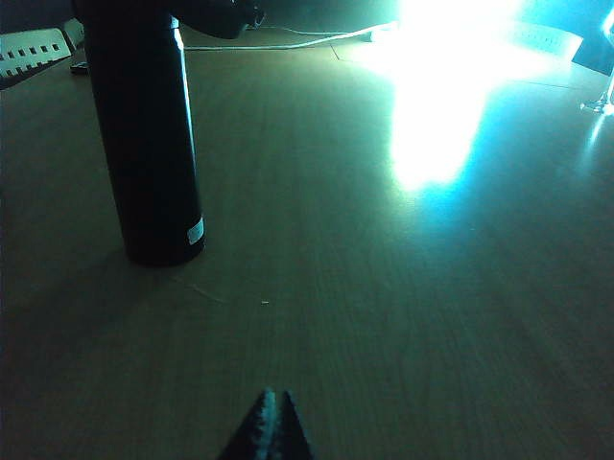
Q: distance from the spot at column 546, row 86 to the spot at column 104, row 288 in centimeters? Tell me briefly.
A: roughly 89.3 centimeters
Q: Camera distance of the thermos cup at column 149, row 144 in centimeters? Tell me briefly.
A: Roughly 29.5 centimeters.
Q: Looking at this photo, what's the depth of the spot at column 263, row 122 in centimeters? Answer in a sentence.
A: The spot at column 263, row 122 sits about 68.6 centimeters away.
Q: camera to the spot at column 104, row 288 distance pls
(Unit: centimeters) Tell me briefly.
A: 33.0 centimeters or so.
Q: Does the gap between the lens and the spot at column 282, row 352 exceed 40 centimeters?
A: No
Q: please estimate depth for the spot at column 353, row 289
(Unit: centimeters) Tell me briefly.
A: Around 32.7 centimeters.
